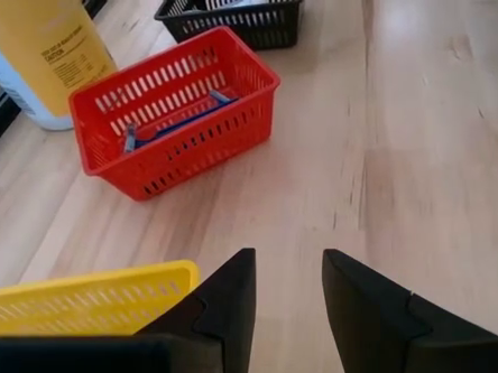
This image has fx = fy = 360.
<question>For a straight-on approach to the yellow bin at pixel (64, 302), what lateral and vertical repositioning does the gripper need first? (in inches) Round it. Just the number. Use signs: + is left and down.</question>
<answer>(5, 3)</answer>
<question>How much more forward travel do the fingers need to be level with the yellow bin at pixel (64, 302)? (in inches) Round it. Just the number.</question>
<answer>3</answer>
